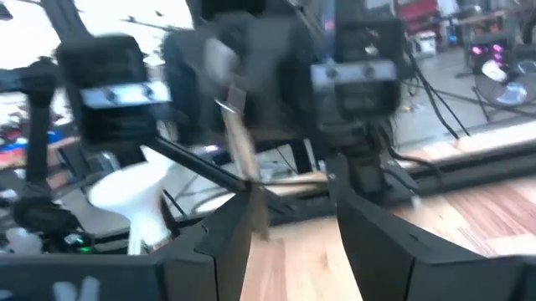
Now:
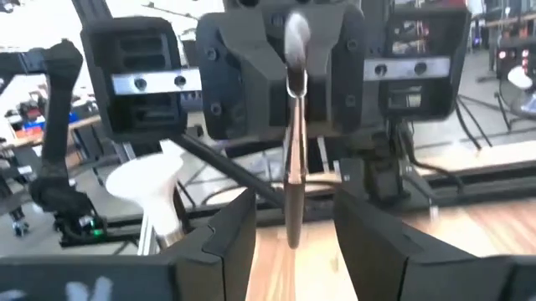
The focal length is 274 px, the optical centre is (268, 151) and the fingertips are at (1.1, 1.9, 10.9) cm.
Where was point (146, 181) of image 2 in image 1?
[130, 189]
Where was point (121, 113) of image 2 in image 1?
[95, 125]
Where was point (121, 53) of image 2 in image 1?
[92, 69]
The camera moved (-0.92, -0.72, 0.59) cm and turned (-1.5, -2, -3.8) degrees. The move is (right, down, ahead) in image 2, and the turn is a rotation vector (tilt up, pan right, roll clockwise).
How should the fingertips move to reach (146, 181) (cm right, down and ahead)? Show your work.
Match in image 1: (130, 189)
Lens distortion: small
Corrected for the turn = (130, 189) rotated by (1.5, 2, 3.8) degrees = (140, 172)
Disparity in y = 172 - 181 = -9 px, too small to triangulate
Estimated depth ≈ 30.7 cm
Right of the camera = (x - centre x) · depth / focal length = (146 - 268) · 30.7 / 274 = -13.7 cm
Down from the camera = (y - centre y) · depth / focal length = (181 - 151) · 30.7 / 274 = 3.4 cm
Offset = (right, down, depth) - fingertips = (-13.7, 3.4, 30.7) - (1.1, 1.9, 10.9) = (-14.8, 1.5, 19.8) cm
Between the fingers? no
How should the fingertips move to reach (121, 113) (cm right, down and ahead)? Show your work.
Match in image 1: (95, 125)
Lens distortion: small
Corrected for the turn = (95, 125) rotated by (1.5, 2, 3.8) degrees = (110, 107)
Disparity in x = 110 - 121 = -11 px
Pixels from centre = 110 - 268 = -158 px
Depth = (focal length · move right - pixels from centre · move ahead) / disparity = (274 · (-0.92) - (-158) · 0.59) / (-11) = (-252.08 - (-93.22)) / (-11) = -158.86 / (-11) = 14.4 cm
Right of the camera = (x - centre x) · depth / focal length = (121 - 268) · 14.4 / 274 = -7.7 cm
Down from the camera = (y - centre y) · depth / focal length = (113 - 151) · 14.4 / 274 = -2.0 cm
Offset = (right, down, depth) - fingertips = (-7.7, -2.0, 14.4) - (1.1, 1.9, 10.9) = (-8.8, -3.9, 3.5) cm
Between the fingers? no
